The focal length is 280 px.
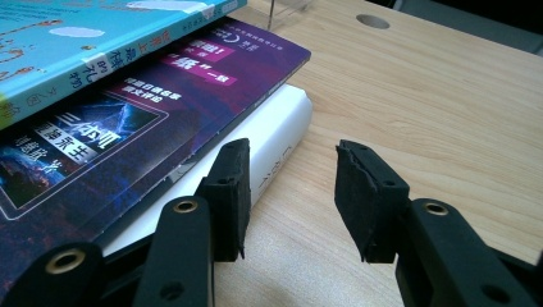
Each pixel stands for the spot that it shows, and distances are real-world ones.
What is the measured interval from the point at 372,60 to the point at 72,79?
289 mm

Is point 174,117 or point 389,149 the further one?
point 389,149

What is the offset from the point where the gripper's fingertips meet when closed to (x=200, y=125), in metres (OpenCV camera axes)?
(-0.042, -0.020, 0.021)

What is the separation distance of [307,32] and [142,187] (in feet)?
0.984

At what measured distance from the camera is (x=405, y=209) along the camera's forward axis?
73 millimetres

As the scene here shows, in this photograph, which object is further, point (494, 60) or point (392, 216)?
point (494, 60)

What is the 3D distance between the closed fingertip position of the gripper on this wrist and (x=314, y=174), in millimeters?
74

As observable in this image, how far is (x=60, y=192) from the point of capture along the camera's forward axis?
99 millimetres

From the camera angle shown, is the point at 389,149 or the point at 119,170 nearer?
the point at 119,170

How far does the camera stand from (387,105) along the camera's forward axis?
0.834 ft

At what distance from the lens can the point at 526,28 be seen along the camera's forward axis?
1418 mm

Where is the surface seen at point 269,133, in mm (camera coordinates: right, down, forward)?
(-1, -10, 149)

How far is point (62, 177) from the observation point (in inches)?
4.07

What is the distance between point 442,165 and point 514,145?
0.090m

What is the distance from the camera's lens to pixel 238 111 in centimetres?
14.5

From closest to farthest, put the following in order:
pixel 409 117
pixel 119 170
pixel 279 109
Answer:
pixel 119 170 < pixel 279 109 < pixel 409 117

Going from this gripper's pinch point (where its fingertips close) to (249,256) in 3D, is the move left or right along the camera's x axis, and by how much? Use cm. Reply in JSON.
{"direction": "left", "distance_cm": 2.0}

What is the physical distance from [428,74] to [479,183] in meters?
0.157

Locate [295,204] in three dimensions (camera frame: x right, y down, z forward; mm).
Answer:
(14, 30, 166)

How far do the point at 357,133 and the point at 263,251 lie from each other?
125 mm

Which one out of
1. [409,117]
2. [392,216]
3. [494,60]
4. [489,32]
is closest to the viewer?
[392,216]

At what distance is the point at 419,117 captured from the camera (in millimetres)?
249

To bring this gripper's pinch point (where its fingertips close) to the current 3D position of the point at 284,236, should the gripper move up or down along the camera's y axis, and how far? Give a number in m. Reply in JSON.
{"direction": "down", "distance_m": 0.038}

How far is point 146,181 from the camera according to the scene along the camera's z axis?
0.108m

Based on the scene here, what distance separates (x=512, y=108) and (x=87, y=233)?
37.3 centimetres

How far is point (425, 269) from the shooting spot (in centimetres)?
5.9

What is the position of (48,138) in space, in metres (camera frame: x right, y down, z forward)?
(-0.092, -0.006, 0.114)
